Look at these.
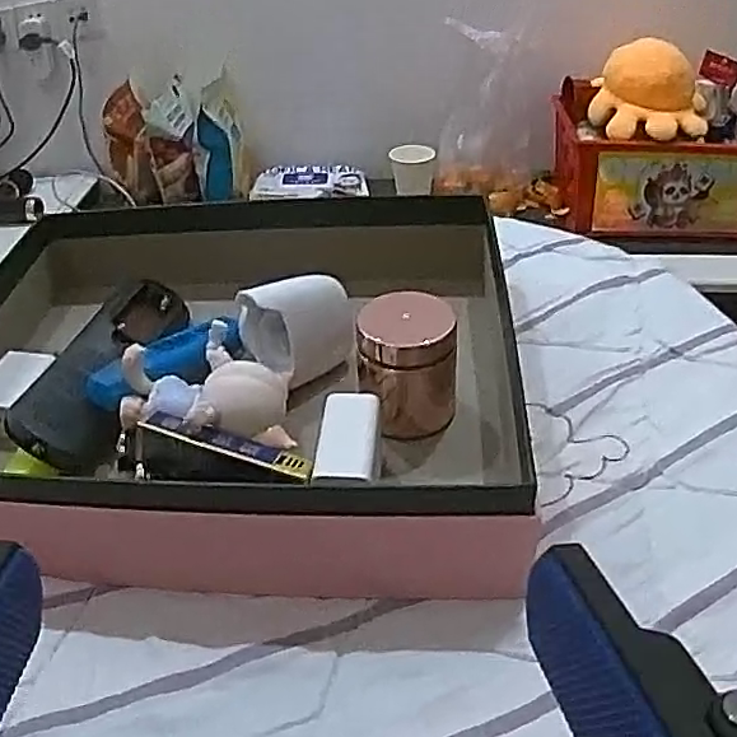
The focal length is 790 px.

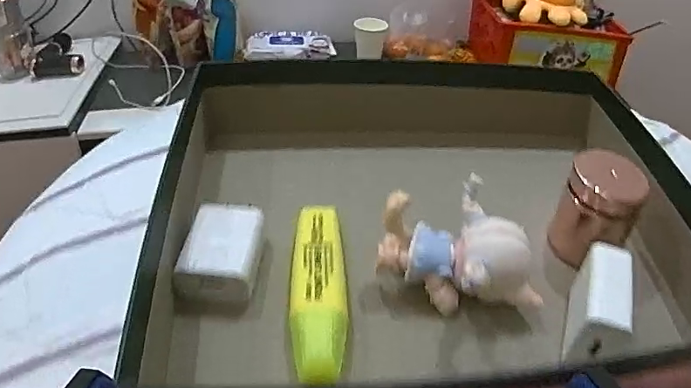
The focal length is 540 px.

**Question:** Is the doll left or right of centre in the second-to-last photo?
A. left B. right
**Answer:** A

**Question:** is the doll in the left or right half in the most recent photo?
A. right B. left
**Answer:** A

